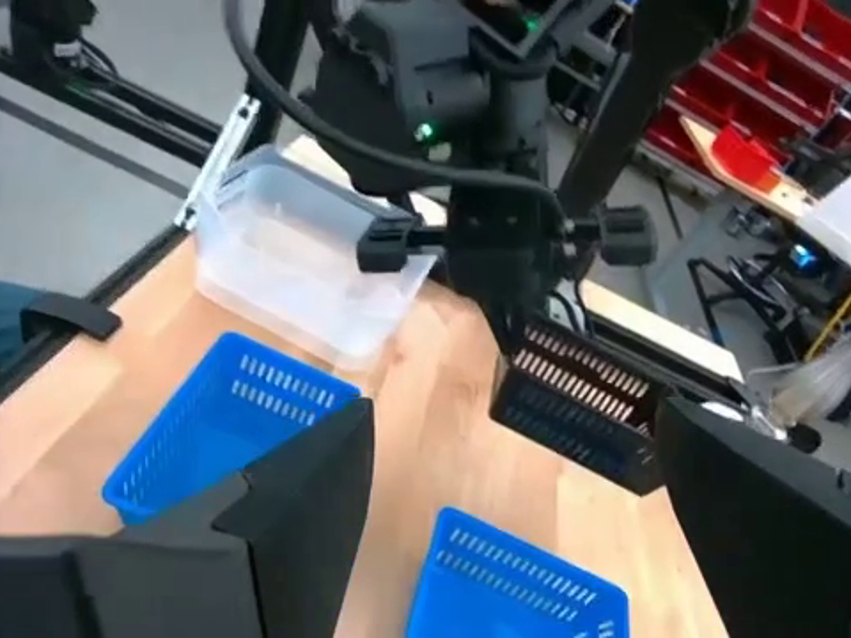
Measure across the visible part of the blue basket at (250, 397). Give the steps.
Real size ≈ 14.4 cm
Edges: (108, 478), (296, 362)
Size in pixels = √((296 − 108)² + (478 − 362)²) = 221 px
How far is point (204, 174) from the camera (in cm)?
55.5
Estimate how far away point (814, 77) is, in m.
3.529
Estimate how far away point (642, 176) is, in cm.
411.3
